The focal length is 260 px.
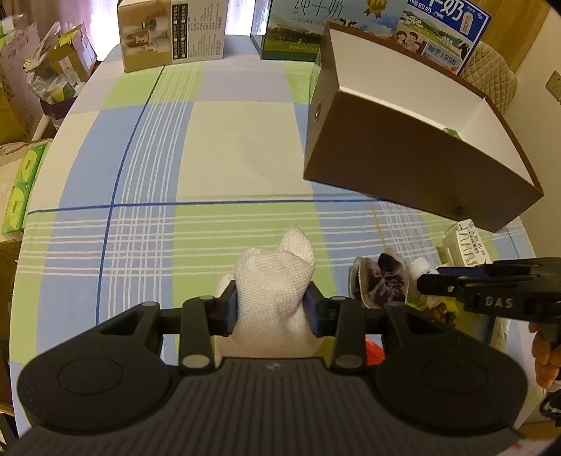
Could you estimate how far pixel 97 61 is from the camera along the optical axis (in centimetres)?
71.8

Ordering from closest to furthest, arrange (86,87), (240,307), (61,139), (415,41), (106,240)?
(240,307)
(106,240)
(61,139)
(86,87)
(415,41)

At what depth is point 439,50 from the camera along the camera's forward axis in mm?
413

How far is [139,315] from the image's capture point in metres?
0.08

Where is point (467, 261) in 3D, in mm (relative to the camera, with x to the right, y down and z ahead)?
(210, 41, 225)

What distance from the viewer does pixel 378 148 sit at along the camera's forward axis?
23.4cm

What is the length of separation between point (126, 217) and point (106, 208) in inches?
1.11

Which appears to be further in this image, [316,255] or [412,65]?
[412,65]

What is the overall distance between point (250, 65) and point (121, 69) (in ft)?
0.79

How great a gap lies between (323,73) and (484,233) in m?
0.33

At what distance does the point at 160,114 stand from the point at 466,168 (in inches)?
15.22

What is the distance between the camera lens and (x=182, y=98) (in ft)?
1.10

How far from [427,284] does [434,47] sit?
0.56m

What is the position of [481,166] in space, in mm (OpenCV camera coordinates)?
(228, -63, 216)

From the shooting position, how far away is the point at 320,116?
24.9 centimetres

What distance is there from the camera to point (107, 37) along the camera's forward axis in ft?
2.54

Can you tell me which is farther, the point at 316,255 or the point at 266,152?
the point at 266,152

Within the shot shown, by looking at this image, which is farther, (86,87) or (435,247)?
(86,87)

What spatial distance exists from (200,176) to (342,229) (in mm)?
163

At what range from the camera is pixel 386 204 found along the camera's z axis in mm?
299

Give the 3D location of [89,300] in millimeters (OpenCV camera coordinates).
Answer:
(-168, 70, 187)

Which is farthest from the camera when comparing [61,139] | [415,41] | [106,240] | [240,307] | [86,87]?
[415,41]

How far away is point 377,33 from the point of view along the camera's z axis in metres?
0.40
